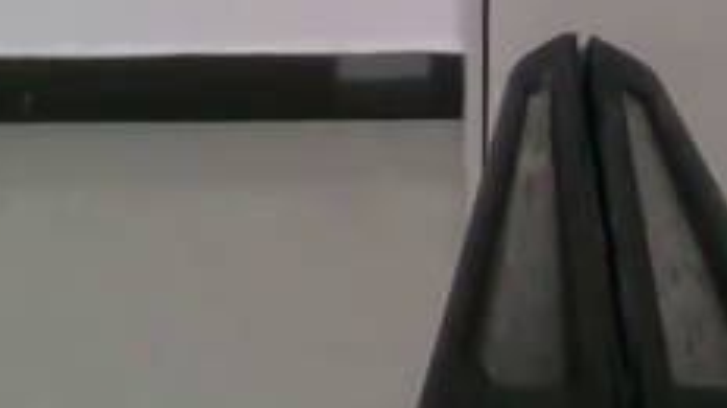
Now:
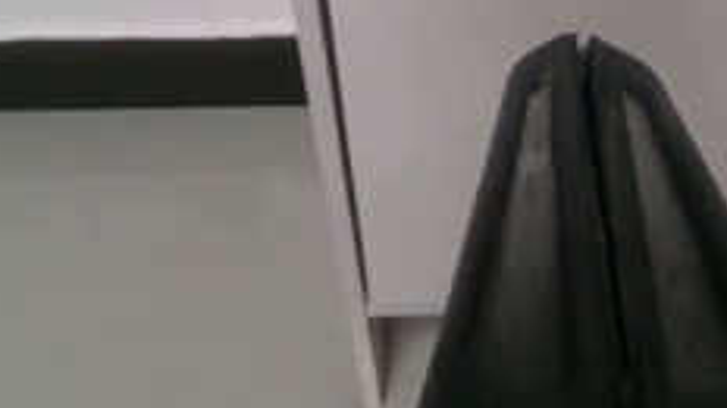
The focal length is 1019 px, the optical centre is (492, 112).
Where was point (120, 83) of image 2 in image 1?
[256, 94]
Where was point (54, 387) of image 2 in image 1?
[213, 324]
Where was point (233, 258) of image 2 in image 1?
[354, 228]
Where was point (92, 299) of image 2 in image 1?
[239, 259]
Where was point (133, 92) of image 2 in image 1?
[264, 103]
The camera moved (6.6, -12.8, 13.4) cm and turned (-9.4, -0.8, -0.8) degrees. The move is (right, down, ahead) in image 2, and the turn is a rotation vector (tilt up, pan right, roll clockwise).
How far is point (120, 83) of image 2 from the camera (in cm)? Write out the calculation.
In image 1: (256, 94)
Lens distortion: small
With the camera's turn undone = (256, 94) rotated by (9.4, 0.8, 0.8) degrees = (269, -78)
Disparity in y = -78 − 83 = -161 px
Pixels from centre = -78 − 112 = -190 px
Depth = (focal length × move down − pixels from centre × move ahead) / disparity = (1019 × (-12.8) − (-190) × 13.4) / (-161) = (-13043.2 − (-2546)) / (-161) = -10497.2 / (-161) = 65.2 cm
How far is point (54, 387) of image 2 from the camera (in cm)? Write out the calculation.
In image 1: (213, 324)
Lens distortion: small
With the camera's turn undone = (213, 324) rotated by (9.4, 0.8, 0.8) degrees = (232, 150)
Disparity in y = 150 − 387 = -237 px
Pixels from centre = 150 − 112 = 38 px
Depth = (focal length × move down − pixels from centre × move ahead) / disparity = (1019 × (-12.8) − 38 × 13.4) / (-237) = (-13043.2 − 509.2) / (-237) = -13552.4 / (-237) = 57.2 cm
